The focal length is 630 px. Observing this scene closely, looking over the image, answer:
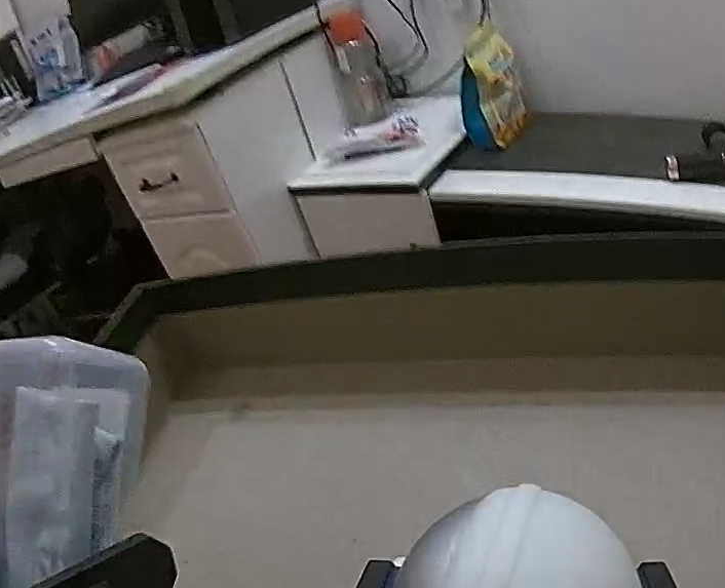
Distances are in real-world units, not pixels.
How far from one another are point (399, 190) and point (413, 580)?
1.03 m

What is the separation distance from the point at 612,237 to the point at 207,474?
0.18 m

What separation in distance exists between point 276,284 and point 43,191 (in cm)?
176.7

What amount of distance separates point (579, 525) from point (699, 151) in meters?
1.06

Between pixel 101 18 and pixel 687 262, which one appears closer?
pixel 687 262

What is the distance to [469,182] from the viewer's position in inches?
42.62

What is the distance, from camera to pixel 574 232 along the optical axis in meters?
0.98

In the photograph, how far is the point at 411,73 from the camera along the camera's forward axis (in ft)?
4.47

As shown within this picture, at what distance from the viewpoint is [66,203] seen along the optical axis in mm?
1778

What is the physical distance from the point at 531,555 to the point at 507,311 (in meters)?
0.15

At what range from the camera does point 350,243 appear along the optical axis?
1.25 meters

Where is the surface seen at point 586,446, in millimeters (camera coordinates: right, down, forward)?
(76, 52, 203)

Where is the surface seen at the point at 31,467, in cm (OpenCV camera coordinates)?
(-8.5, 3.7, 13.9)

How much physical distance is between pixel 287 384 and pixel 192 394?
0.05 m

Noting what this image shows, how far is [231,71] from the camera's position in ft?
3.57

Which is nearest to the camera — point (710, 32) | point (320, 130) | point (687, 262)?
point (687, 262)

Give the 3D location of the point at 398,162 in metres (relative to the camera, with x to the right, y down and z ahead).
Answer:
(0.059, -0.240, 1.142)

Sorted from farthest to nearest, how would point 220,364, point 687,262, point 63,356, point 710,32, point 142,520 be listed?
point 710,32, point 220,364, point 142,520, point 687,262, point 63,356

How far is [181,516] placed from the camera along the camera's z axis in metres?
0.24

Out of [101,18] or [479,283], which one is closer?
[479,283]

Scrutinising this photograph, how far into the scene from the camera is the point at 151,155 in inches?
44.44

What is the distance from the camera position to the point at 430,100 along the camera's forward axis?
1.33 metres

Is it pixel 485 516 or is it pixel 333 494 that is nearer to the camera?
pixel 485 516
